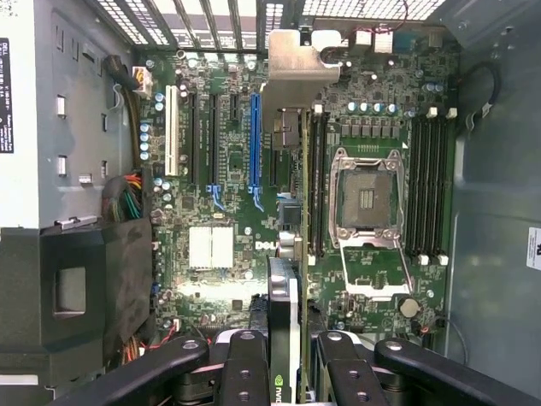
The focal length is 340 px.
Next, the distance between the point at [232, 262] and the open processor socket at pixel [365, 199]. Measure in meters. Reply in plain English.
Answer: The distance of the point at [232, 262] from the open processor socket at pixel [365, 199] is about 0.150 m.
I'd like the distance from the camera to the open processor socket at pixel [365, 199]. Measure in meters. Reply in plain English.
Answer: The camera is separated from the open processor socket at pixel [365, 199] by 0.345 m.
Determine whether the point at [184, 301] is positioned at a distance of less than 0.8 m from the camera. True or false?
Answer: true
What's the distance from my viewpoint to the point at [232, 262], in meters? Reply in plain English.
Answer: The distance from the camera to the point at [232, 262] is 0.341 m.
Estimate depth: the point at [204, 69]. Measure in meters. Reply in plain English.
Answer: The camera is separated from the point at [204, 69] by 0.333 m.
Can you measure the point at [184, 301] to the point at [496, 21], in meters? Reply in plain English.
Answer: The point at [184, 301] and the point at [496, 21] sit about 0.363 m from each other.
